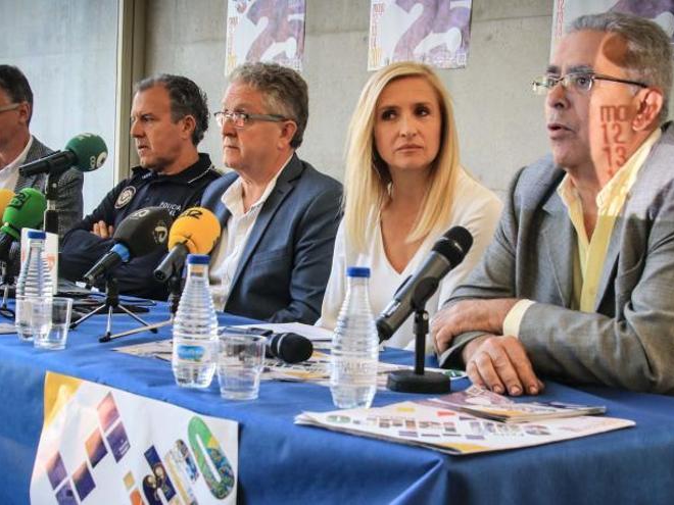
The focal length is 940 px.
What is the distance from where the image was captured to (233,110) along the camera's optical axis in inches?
122

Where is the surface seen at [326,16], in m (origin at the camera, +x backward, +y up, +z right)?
(-4.52, 1.13, -0.05)

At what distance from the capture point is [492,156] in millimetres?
3767

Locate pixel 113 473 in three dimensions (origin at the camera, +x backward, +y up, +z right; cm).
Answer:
(-155, -36, -36)

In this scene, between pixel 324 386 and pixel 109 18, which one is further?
pixel 109 18

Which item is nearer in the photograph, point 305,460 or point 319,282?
point 305,460

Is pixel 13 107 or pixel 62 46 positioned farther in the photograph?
pixel 62 46

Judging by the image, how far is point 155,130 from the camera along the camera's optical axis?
3623 millimetres

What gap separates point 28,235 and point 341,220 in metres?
0.81

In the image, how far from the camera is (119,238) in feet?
7.04

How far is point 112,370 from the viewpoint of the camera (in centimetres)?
161

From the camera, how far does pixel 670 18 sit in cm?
311

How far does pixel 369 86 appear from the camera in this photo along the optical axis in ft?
8.26

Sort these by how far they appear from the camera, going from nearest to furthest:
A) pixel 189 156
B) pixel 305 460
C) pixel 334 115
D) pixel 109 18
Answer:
pixel 305 460 < pixel 189 156 < pixel 334 115 < pixel 109 18

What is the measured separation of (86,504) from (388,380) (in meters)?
0.56

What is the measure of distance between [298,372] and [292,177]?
144 centimetres

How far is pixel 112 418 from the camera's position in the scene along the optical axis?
5.11 feet

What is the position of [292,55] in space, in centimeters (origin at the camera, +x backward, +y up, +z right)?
(-468, 97, -22)

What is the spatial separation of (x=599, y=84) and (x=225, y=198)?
5.25ft

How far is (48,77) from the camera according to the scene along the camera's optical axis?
239 inches

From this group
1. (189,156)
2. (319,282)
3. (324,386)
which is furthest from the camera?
(189,156)

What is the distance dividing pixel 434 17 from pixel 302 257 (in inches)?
64.0

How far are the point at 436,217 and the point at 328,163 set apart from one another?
216 centimetres
